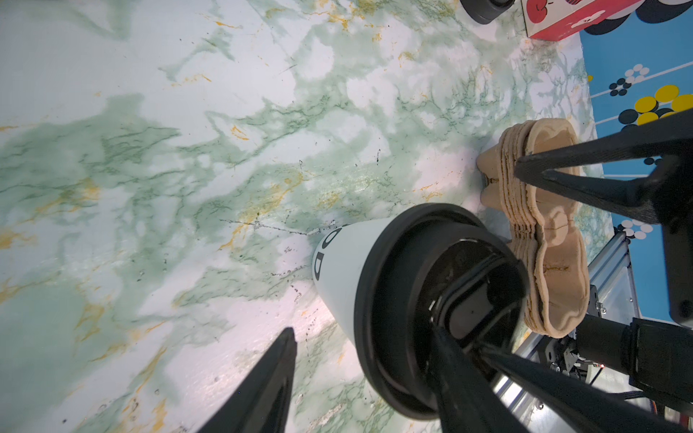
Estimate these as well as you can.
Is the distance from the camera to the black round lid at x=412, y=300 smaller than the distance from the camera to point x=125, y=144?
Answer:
Yes.
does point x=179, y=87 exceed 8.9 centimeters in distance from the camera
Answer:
Yes.
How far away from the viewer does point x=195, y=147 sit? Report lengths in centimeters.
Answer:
Approximately 15.9 centimeters.
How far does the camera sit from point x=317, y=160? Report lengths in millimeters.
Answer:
It's roughly 200 millimeters from the lens.
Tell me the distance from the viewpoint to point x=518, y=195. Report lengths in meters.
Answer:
The depth is 0.245 meters.
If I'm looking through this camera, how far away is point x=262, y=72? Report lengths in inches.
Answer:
Roughly 7.1 inches.
